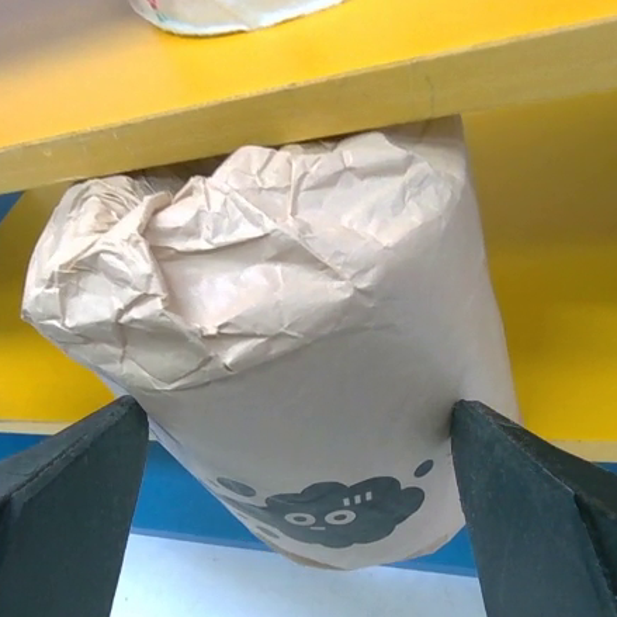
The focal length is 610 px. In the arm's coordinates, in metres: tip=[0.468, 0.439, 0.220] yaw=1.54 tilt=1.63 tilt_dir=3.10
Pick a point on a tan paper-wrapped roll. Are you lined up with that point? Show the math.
Tan paper-wrapped roll: at (269, 294)
Spot straight below the gripper: (299, 411)
Offset right in the image: about 0.012 m, ignoring height (the point only appears left of the landing spot because of the viewpoint)
Offset up in the image: about -0.013 m, ignoring height (the point only appears above the landing spot because of the viewpoint)
Image right, in the arm's axes = (cos(yaw), sin(yaw)) = (cos(1.54), sin(1.54)) = (0.031, 1.000)
Image up, in the arm's axes = (-sin(yaw), cos(yaw)) = (-1.000, 0.031)
Move = offset right * image right + offset up * image up = 0.012 * (0.031, 1.000) + (-0.013) * (-1.000, 0.031) = (0.013, 0.012) m
New position = tip + move = (0.468, 0.439) + (0.013, 0.012) = (0.481, 0.451) m
Distance to move = sqrt(0.013^2 + 0.012^2) = 0.018 m
Lined up (within 0.02 m)? 0.018 < 0.02, so yes
